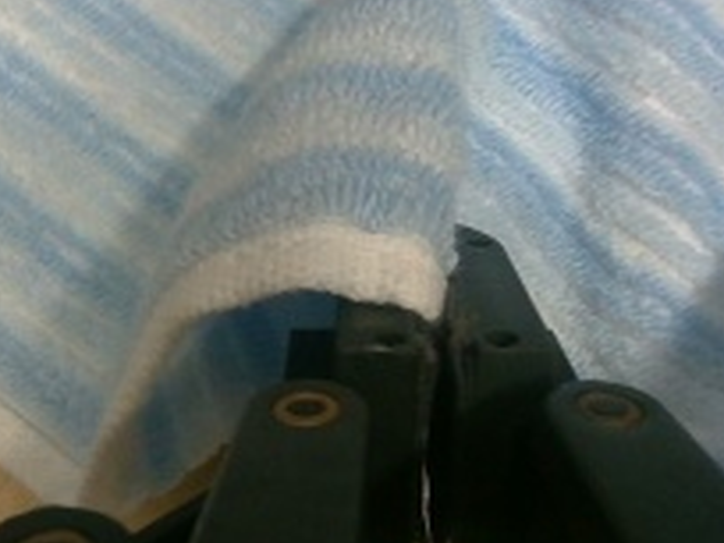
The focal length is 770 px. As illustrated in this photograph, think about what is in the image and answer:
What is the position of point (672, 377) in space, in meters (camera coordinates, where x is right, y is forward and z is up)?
(0.048, 0.121, -0.017)

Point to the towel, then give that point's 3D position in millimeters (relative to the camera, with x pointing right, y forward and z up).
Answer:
(690, 51), at (60, 141, 40)

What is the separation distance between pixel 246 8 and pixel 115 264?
5.2 cm

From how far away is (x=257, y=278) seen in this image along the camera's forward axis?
0.094 m

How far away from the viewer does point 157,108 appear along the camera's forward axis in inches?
5.30

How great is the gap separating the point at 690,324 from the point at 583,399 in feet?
0.218

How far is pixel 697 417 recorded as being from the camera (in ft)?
0.375

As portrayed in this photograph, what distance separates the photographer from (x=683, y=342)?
127 mm

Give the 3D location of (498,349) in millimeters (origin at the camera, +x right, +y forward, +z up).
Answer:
(14, 80, -8)

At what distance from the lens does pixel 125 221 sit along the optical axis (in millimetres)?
131

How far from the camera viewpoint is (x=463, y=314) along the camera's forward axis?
0.285 feet

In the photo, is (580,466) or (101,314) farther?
(101,314)

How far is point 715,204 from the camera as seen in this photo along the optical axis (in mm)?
138

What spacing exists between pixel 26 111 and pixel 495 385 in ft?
0.324

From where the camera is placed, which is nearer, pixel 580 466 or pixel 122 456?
pixel 580 466

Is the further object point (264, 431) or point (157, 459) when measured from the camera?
point (157, 459)

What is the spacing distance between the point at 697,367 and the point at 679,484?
64 mm

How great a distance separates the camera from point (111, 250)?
13.0cm
